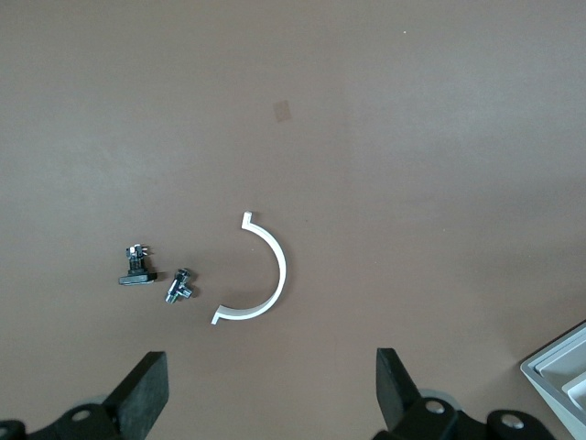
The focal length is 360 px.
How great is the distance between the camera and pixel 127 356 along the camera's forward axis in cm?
61.8

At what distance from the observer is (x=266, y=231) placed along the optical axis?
57.3 centimetres

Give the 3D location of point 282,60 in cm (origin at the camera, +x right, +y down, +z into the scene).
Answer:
(-2.0, -24.9, 53.8)

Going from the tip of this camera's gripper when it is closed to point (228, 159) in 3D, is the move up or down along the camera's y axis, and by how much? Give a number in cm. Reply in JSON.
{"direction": "up", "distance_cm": 16.5}

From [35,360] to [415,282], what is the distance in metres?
0.679

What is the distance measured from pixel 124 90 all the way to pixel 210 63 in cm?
14.4

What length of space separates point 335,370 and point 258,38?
1.795 ft

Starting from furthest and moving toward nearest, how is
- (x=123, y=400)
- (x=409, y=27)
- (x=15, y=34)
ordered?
(x=15, y=34), (x=409, y=27), (x=123, y=400)

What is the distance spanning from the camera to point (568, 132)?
0.524m

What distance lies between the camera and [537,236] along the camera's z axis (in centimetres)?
54.6

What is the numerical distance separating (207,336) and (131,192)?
0.892ft

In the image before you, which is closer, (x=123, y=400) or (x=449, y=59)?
(x=123, y=400)

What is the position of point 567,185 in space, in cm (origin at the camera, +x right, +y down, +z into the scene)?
(41.2, -5.8, 53.4)

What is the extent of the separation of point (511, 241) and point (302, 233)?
0.326 meters

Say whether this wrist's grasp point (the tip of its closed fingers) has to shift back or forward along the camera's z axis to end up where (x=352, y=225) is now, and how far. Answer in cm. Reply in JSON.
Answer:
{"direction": "forward", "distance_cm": 39.9}

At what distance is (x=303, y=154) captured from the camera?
554 millimetres

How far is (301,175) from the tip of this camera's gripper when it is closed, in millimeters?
418

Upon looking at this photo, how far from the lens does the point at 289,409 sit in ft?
2.004

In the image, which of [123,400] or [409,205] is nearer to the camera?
[123,400]

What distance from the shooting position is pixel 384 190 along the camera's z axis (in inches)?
21.76

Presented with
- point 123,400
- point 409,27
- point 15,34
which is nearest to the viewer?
point 123,400

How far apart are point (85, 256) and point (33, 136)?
0.214 m

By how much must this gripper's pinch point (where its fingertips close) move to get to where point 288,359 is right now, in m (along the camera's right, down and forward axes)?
(-0.001, 0.167, 0.435)

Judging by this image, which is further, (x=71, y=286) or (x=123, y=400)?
(x=71, y=286)

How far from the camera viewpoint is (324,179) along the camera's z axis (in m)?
0.557

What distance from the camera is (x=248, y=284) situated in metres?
0.586

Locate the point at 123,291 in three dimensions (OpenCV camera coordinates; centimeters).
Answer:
(-29.5, 11.4, 60.3)
